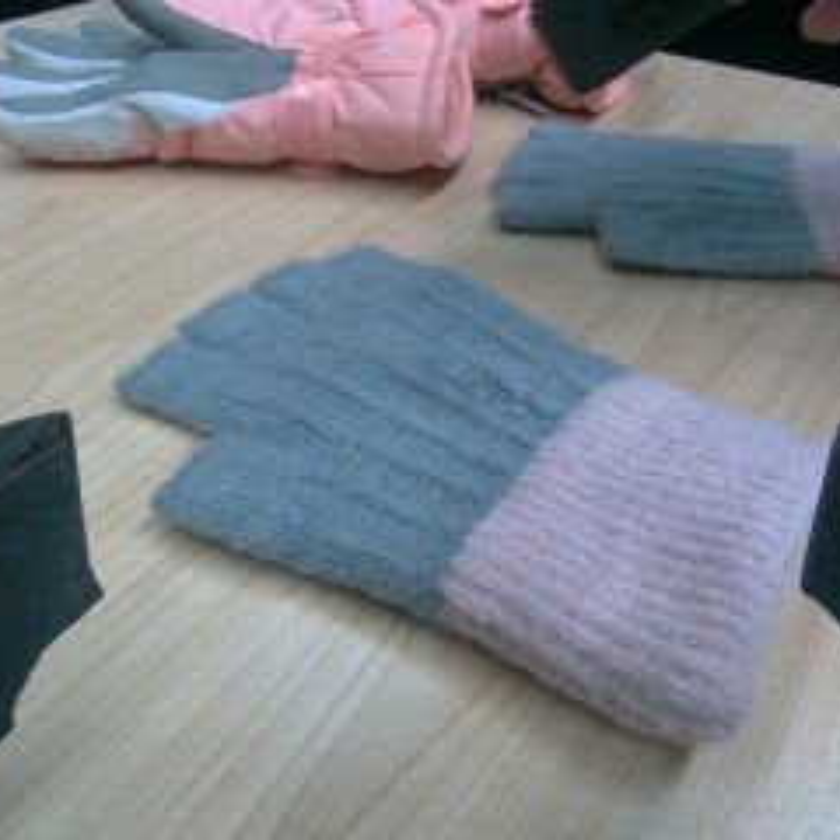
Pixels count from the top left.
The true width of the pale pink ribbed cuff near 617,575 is 0.051 m.
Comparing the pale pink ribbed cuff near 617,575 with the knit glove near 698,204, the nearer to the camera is the pale pink ribbed cuff.
